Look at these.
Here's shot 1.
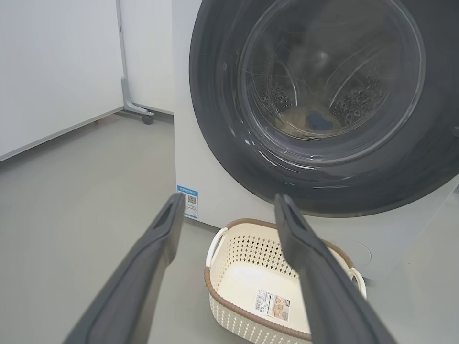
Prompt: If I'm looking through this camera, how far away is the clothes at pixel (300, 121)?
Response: 19.8 in.

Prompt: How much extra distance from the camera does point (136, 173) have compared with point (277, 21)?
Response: 22.4 in.

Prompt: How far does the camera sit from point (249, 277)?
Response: 23.9 in.

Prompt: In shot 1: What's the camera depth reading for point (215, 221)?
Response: 27.5 in.

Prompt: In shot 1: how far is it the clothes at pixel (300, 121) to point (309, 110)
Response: 1.2 in.

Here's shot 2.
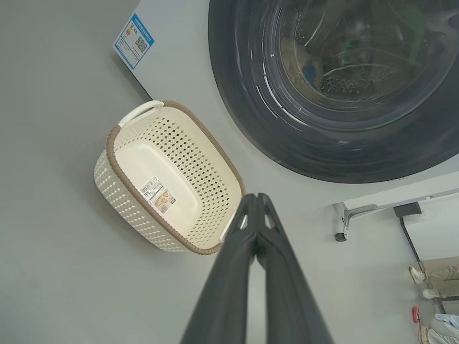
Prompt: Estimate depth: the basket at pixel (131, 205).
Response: 16.0 in.

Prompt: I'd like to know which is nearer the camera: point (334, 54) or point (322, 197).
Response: Point (334, 54).

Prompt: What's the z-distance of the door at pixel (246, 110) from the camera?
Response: 18.2 in.

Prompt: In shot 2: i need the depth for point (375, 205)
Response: 49.1 in.

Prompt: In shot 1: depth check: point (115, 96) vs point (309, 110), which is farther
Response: Point (115, 96).

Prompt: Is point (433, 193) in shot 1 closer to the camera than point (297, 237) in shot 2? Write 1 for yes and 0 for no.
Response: 1

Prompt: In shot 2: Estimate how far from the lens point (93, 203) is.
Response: 18.6 in.

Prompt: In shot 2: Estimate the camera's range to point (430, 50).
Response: 12.6 in.

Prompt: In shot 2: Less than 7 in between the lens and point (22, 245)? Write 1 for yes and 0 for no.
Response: 0

